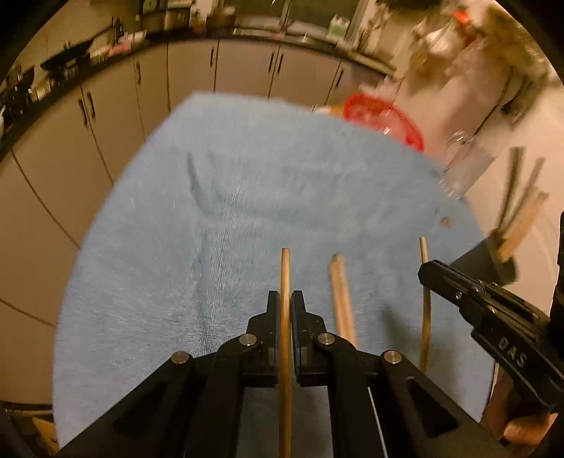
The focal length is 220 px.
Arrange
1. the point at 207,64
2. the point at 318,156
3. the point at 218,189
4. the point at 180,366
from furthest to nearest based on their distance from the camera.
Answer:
the point at 207,64 > the point at 318,156 > the point at 218,189 > the point at 180,366

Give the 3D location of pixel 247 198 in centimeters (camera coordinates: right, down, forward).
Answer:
(-3.8, -4.7, 23.2)

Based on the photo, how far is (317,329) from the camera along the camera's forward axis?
87 millimetres

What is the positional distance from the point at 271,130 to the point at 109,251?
28.7 centimetres

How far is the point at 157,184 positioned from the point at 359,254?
24.3 cm

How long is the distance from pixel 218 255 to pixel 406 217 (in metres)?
0.26

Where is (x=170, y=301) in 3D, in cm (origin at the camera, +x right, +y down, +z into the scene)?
(-9.3, 4.9, 15.9)

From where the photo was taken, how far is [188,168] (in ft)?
0.78

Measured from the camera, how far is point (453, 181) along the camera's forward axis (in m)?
0.36

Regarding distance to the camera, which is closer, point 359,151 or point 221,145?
point 221,145

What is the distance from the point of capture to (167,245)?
0.18 metres

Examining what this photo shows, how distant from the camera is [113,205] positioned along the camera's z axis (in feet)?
0.61

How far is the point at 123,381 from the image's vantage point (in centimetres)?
11.2

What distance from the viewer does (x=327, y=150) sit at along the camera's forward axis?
0.32 m

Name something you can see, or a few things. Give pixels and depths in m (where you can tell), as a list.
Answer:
- clear glass jar (465, 162)
- blue towel (246, 211): 0.222 m
- wooden chopstick (284, 268)
- red basket (384, 120): 0.544 m

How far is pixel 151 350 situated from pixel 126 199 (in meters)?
0.16

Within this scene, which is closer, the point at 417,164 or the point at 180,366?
the point at 180,366

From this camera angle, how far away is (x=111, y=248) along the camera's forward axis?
0.17 metres
